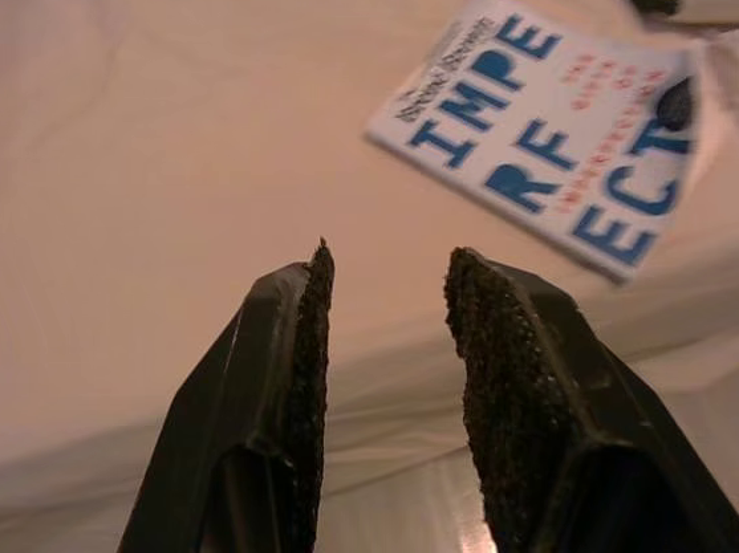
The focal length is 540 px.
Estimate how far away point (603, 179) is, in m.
0.34
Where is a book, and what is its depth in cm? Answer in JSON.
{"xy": [547, 130], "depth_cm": 36.5}
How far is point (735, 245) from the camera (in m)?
0.34
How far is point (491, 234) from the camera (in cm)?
35.3
